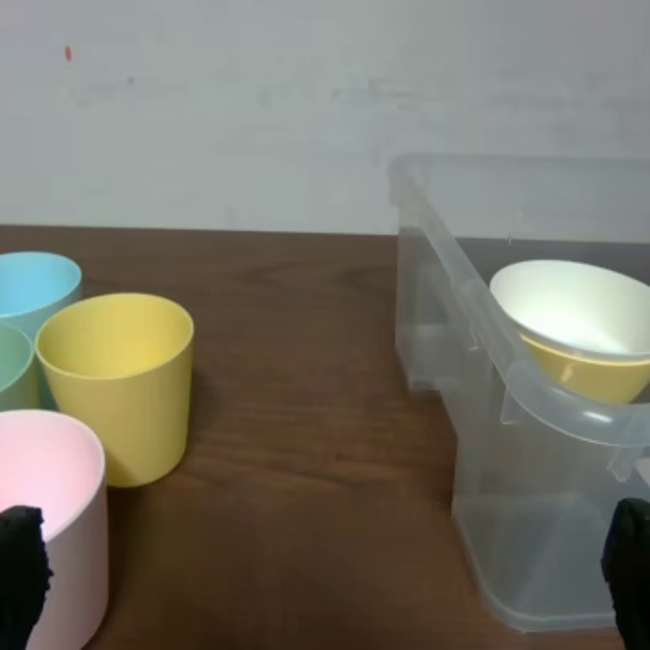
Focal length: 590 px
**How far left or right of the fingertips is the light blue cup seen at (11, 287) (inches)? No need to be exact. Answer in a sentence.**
Laterally, the light blue cup seen at (11, 287) lies away from the gripper tips by 7 inches to the left.

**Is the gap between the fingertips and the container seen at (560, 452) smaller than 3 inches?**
no

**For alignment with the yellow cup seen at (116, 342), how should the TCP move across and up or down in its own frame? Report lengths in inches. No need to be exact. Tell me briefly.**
It's 4 inches to the left and 3 inches down.

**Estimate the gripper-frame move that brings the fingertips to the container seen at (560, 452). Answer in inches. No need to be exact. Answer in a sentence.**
Move the gripper 3 inches to the right, 2 inches down and 3 inches forward.

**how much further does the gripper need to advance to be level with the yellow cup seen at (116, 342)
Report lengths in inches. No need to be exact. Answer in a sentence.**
Depth-wise, along the approach, the yellow cup seen at (116, 342) lies in front of the fingers by 9 inches.

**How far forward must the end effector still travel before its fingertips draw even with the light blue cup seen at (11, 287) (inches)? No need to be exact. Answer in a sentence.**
Along the tool axis, the light blue cup seen at (11, 287) sits beyond the tool tip by 10 inches.

